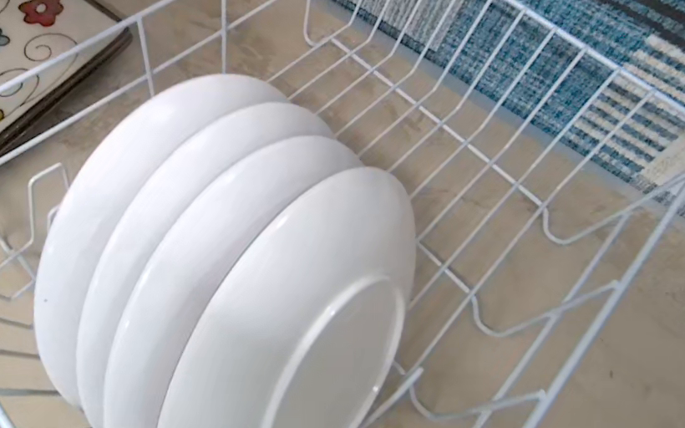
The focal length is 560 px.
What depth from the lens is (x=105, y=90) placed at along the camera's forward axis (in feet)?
1.528

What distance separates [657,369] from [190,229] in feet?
1.291

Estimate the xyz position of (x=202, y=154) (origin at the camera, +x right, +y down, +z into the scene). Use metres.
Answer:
(-0.062, -0.025, 0.240)

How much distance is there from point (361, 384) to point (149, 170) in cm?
15.3

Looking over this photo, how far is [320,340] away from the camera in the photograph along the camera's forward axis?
24.9 centimetres

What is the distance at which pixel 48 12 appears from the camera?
1.460 ft

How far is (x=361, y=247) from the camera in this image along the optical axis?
25.9 cm

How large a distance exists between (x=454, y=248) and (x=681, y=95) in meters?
0.227

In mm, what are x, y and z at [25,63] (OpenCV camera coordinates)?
(-261, -117, 415)

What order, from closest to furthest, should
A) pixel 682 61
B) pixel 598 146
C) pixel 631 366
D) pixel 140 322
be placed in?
pixel 140 322 < pixel 631 366 < pixel 682 61 < pixel 598 146

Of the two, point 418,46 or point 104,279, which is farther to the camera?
point 418,46

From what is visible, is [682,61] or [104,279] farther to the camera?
[682,61]

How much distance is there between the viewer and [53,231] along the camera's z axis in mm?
229

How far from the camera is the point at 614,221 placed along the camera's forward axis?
54.7 centimetres

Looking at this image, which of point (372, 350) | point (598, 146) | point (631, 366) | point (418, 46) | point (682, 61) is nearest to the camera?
point (372, 350)

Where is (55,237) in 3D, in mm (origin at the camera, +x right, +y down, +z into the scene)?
(-126, 10, 228)

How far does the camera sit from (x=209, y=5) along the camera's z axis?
554mm

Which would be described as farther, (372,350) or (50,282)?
(372,350)

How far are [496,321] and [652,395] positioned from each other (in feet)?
0.366

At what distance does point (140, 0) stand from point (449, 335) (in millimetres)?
405

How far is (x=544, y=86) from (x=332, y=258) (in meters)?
0.410

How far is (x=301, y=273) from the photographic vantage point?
0.781ft

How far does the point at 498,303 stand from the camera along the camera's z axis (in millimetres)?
472
